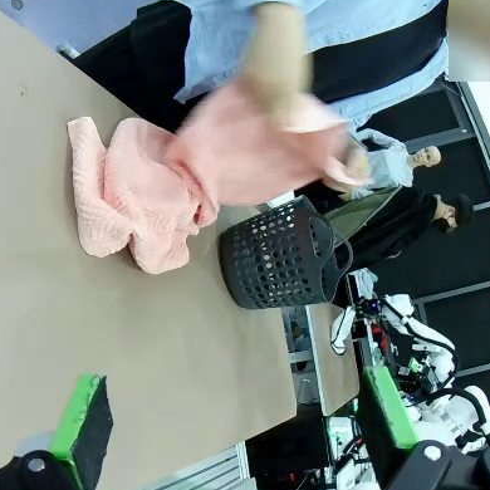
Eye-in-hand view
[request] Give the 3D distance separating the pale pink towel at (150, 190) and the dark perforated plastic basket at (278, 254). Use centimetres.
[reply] Best guess: 32.5 cm.
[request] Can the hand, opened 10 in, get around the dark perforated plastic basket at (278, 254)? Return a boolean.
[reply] True
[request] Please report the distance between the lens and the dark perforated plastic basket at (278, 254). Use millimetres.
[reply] Close to 897 mm.
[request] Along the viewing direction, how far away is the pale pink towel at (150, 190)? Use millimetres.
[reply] 670 mm.
